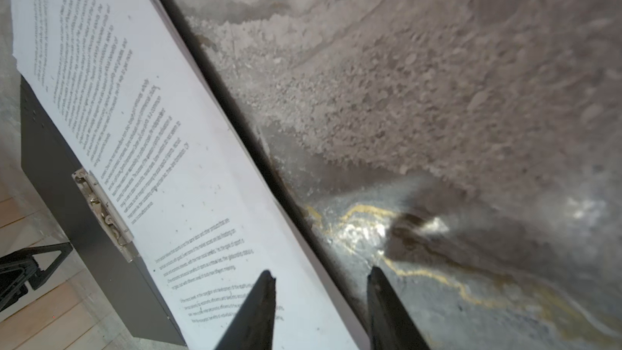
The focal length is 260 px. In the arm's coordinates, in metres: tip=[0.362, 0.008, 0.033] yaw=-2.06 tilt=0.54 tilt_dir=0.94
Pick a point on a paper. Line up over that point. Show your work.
Paper: pixel (109, 69)
Going straight down, the gripper lands at: (341, 243)
Offset right in the image ≈ -0.153 m
Offset up in the image ≈ 0.059 m
Image right, in the arm's axes = (cos(yaw), sin(yaw)) = (cos(-2.06), sin(-2.06)) = (-0.470, -0.883)
Image up, in the arm's axes = (-sin(yaw), cos(yaw)) = (0.883, -0.470)
Move = offset right × image right + offset up × image up = -0.153 × (-0.470, -0.883) + 0.059 × (0.883, -0.470) = (0.124, 0.107) m
New position = tip + move = (0.362, 0.008) + (0.124, 0.107) = (0.486, 0.115) m
Length of the move = √(0.124² + 0.107²) = 0.164 m
Already lined up (within 0.02 m)? 0.164 ≥ 0.02, so no
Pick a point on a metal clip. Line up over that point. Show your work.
Metal clip: pixel (114, 225)
Going straight down, the gripper lands at: (341, 243)
Offset right in the image ≈ -0.227 m
Offset up in the image ≈ -0.081 m (measured parallel to the ground, though from here the point appears above the landing spot)
Image right, in the arm's axes = (cos(yaw), sin(yaw)) = (cos(-2.06), sin(-2.06)) = (-0.470, -0.883)
Image up, in the arm's axes = (-sin(yaw), cos(yaw)) = (0.883, -0.470)
Move = offset right × image right + offset up × image up = -0.227 × (-0.470, -0.883) + (-0.081) × (0.883, -0.470) = (0.035, 0.239) m
New position = tip + move = (0.362, 0.008) + (0.035, 0.239) = (0.397, 0.247) m
Length of the move = √(0.035² + 0.239²) = 0.242 m
Already lined up (within 0.02 m)? 0.242 ≥ 0.02, so no
